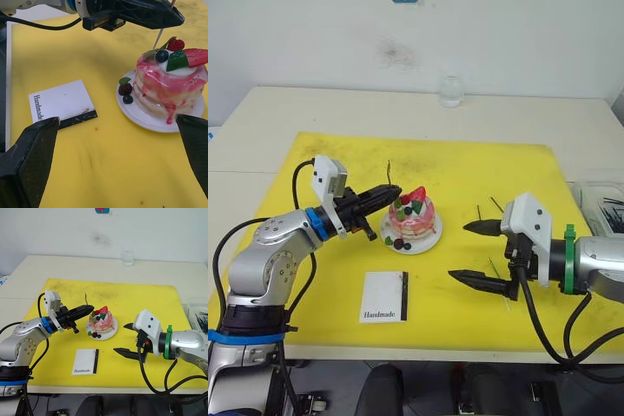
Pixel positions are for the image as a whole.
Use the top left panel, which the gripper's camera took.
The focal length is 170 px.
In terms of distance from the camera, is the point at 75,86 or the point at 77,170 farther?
the point at 75,86

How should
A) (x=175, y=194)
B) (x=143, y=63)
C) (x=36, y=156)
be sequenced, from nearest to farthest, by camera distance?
1. (x=36, y=156)
2. (x=175, y=194)
3. (x=143, y=63)

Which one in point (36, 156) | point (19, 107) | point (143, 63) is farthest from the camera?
point (19, 107)

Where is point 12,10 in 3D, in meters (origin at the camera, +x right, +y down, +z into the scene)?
(-0.131, -0.134, 0.237)

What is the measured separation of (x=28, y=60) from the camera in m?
0.317

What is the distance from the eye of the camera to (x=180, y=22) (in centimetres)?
17.8

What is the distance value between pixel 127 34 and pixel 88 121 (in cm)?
23.3

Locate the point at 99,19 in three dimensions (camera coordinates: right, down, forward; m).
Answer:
(-0.005, -0.093, 0.183)

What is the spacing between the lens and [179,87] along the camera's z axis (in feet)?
0.600

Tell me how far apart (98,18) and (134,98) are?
0.111m

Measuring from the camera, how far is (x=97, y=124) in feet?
0.751

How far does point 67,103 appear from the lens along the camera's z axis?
244 mm

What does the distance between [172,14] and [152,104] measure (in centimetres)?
10.2

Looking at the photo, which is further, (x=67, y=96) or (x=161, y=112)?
(x=67, y=96)

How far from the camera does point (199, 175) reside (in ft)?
0.261

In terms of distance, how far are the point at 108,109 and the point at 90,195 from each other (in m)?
0.113

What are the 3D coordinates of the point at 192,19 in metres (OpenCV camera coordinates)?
(0.216, -0.206, 0.404)

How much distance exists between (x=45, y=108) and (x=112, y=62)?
0.477 feet

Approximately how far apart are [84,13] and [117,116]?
0.464 ft

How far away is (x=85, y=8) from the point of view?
0.679 feet

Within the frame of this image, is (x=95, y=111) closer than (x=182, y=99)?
No

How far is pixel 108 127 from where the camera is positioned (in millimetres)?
226

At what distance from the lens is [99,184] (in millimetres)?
183
